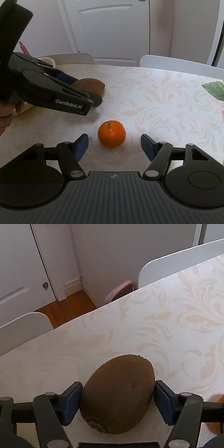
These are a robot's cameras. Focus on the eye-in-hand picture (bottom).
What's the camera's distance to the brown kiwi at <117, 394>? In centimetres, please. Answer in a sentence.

Relative to the camera, the brown kiwi at <117, 394> sits at a depth of 12.8 centimetres.

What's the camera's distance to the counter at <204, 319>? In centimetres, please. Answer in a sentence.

Relative to the camera, the counter at <204, 319> sits at a depth of 20.9 centimetres.

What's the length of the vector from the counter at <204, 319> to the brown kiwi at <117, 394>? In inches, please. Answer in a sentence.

A string stretched from the counter at <204, 319> to the brown kiwi at <117, 394> would measure 5.4 inches.

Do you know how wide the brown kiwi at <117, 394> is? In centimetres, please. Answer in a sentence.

The estimated width of the brown kiwi at <117, 394> is 4.8 centimetres.

